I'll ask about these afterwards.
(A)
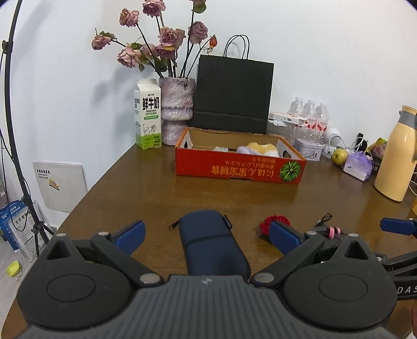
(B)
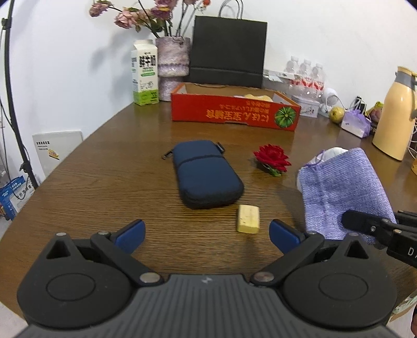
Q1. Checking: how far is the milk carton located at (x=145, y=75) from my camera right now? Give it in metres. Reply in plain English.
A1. The depth is 0.562 meters.

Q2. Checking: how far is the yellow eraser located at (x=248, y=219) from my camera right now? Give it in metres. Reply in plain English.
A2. It's roughly 0.195 meters from the lens.

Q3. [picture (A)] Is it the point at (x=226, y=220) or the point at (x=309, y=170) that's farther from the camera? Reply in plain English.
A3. I'd go with the point at (x=309, y=170).

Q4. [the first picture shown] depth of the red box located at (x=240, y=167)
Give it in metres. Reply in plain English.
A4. 0.460 meters, roughly.

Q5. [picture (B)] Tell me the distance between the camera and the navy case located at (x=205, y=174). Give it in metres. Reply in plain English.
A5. Its depth is about 0.233 meters.

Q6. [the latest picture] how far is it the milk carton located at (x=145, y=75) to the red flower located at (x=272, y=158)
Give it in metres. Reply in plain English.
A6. The distance is about 0.513 meters.

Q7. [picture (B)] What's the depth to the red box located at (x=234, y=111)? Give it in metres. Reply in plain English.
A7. The red box located at (x=234, y=111) sits about 0.451 meters away.

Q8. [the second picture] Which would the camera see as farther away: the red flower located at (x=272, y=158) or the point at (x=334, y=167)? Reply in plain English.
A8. I'd go with the red flower located at (x=272, y=158).

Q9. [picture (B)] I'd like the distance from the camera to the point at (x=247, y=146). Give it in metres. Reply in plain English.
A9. 0.369 meters from the camera.

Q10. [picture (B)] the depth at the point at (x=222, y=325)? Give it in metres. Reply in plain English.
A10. It's about 0.039 meters away.

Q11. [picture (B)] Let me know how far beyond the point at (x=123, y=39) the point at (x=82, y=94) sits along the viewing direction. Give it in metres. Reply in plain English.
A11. by 0.112 meters

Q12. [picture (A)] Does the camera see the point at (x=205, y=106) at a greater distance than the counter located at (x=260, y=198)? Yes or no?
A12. Yes.

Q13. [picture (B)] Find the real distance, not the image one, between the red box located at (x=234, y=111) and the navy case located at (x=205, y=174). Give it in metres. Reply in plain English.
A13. The distance is about 0.274 meters.

